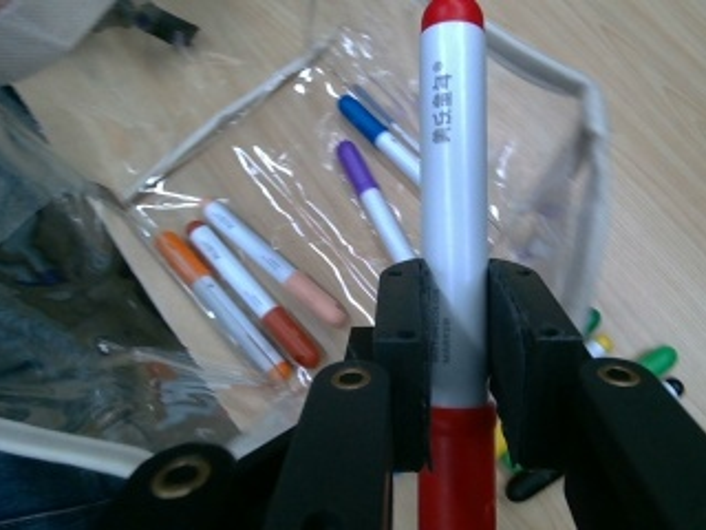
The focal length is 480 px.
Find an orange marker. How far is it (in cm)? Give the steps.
Position in the image: (188, 268)
Opposite edges: (160, 234), (283, 379)
Apparent size = √((283 - 160)² + (379 - 234)²) = 190 px
True size ≈ 13.3 cm
Distance from the camera = focal length · true size / apparent size = 480 · 13.3 / 190 = 33.6 cm
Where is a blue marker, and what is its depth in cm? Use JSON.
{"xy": [378, 133], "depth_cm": 35.3}
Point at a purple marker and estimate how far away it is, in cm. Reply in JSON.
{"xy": [380, 215], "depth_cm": 33.7}
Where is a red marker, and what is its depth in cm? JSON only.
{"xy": [457, 482], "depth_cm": 10.3}
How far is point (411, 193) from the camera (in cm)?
35.4
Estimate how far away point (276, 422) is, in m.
0.31
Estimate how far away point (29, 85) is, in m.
0.38
